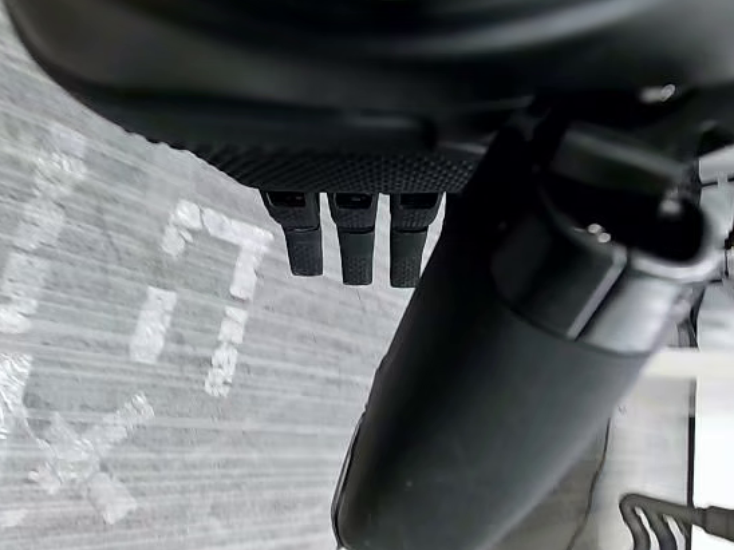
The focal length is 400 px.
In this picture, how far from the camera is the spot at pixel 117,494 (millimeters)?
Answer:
536 mm
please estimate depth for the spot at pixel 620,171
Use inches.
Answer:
1.7 in
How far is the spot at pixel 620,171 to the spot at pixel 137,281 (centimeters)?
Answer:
64.6 cm
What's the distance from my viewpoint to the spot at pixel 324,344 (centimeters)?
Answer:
79.5 cm
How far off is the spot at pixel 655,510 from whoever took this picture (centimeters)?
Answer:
94.6 cm
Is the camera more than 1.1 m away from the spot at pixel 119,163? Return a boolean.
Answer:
False
